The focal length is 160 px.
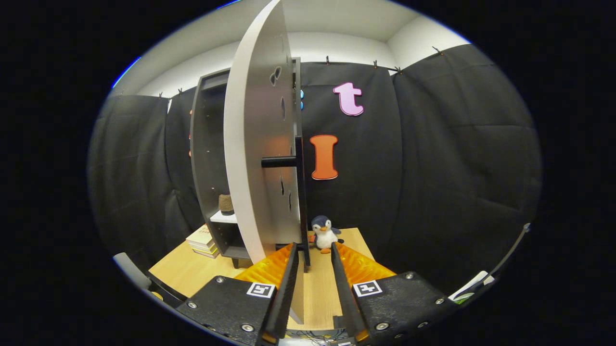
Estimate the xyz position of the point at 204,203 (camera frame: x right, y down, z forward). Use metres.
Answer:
(-0.374, 0.098, 0.447)

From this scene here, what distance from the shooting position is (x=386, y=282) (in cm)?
6.1

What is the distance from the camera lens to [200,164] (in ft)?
1.421

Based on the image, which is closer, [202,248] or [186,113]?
[202,248]

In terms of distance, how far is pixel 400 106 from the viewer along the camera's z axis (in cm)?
78.2

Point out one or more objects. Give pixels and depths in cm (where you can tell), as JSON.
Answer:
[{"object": "dark bar handle", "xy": [281, 162]}, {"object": "small plush penguin", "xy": [325, 234], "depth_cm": 71.8}, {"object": "shoe cabinet door", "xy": [257, 156]}, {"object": "brownish shoe", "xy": [226, 204], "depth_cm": 48.9}, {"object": "black cloth wall", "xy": [433, 168], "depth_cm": 64.9}, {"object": "wooden table", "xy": [185, 271]}]

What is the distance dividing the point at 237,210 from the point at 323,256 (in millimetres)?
676

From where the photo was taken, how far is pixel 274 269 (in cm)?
9.4

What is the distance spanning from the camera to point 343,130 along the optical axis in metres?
0.816

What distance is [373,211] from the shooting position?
909mm

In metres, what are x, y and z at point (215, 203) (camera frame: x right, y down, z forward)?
(-0.374, 0.105, 0.520)

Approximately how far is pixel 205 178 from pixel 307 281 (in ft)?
1.893

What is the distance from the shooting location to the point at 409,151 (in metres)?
0.799

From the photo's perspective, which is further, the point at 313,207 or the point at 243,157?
the point at 313,207

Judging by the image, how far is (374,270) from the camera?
0.270ft

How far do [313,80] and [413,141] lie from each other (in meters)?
0.706

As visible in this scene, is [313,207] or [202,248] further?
[313,207]

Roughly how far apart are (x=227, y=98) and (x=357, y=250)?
2.620 feet
